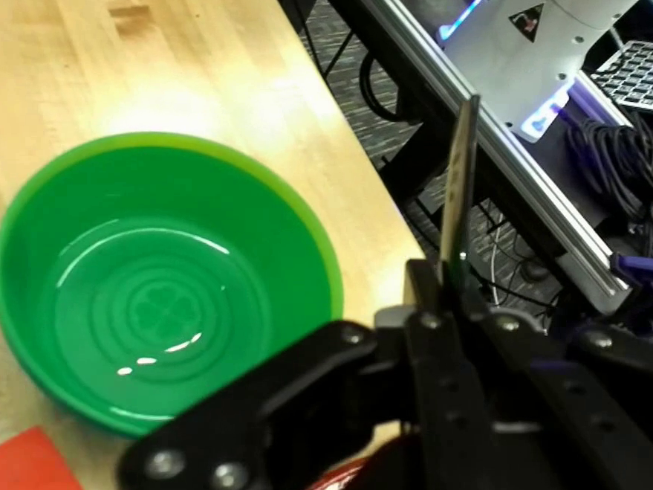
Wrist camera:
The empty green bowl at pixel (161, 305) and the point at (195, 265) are 2.4 cm apart.
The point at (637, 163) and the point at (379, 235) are 47.1 cm apart.
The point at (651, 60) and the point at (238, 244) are 92.3 cm apart.
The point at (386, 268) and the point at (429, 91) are 37.8 cm apart.
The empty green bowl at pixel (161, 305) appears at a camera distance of 23.3 cm.
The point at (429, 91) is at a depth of 62.9 cm.
